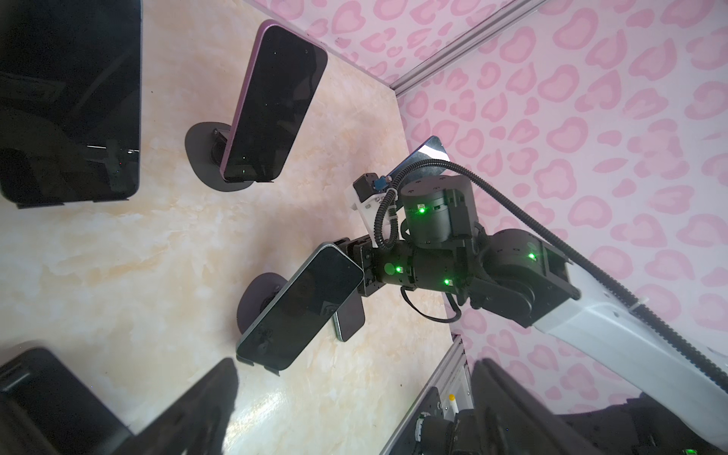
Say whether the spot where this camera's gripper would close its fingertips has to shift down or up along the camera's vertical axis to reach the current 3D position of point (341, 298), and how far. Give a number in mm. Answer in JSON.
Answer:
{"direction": "down", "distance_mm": 26}

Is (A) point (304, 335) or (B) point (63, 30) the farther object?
(A) point (304, 335)

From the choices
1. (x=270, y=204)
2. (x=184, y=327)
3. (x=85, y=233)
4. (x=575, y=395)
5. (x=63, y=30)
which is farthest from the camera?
(x=575, y=395)

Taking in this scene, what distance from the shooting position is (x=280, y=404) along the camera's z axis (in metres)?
0.309

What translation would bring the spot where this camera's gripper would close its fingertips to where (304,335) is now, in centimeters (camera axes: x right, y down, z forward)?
(-5.6, 6.4, 19.5)

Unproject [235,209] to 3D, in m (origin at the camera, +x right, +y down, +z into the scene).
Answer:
(-0.147, -0.021, 0.316)

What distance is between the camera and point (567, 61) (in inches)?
21.97

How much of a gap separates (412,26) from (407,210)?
517 mm

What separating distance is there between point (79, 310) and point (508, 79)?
2.756 ft

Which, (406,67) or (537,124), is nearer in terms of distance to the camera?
(537,124)

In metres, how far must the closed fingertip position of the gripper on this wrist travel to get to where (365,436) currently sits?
0.404

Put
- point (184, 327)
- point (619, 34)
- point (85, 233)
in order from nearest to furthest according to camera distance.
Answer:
1. point (85, 233)
2. point (184, 327)
3. point (619, 34)

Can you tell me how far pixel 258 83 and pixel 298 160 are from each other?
196mm

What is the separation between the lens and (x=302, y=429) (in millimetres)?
324

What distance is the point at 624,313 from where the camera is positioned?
23.1 centimetres

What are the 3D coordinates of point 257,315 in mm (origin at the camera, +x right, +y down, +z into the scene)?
(-117, 100, 308)

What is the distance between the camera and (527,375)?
2.219 ft

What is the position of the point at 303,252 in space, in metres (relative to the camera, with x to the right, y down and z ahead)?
(-0.077, 0.035, 0.381)

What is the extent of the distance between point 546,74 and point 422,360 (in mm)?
677

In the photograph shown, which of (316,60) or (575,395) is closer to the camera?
(316,60)

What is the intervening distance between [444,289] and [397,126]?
0.543m

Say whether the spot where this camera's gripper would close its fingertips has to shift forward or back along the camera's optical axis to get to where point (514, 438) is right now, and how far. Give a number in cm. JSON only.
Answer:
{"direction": "back", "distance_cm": 1.8}

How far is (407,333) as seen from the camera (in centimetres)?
54.8

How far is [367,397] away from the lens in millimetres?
423

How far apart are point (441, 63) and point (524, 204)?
414 mm

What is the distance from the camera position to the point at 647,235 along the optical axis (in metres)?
0.519

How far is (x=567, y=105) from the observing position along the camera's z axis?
0.569 meters
